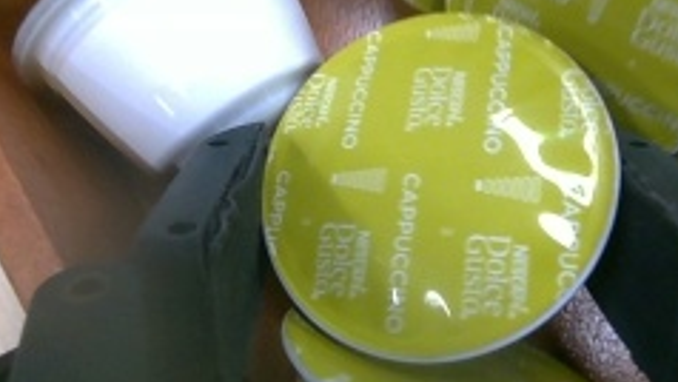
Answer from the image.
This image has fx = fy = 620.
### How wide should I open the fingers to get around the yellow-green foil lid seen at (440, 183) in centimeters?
4.3 cm

